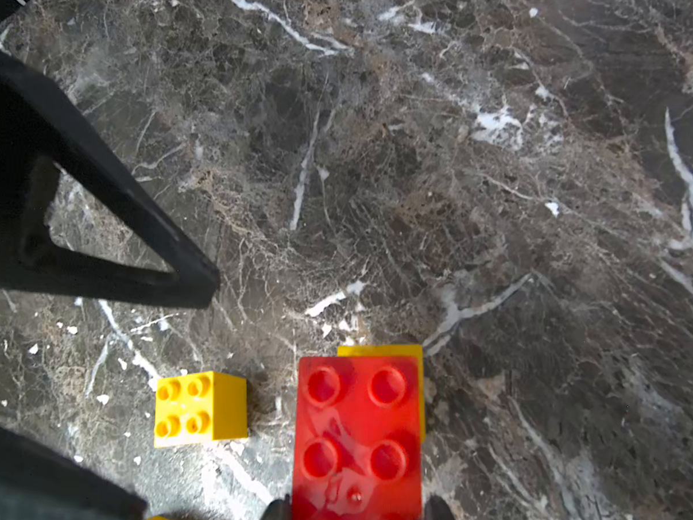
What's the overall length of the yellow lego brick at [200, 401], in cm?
4.6 centimetres.
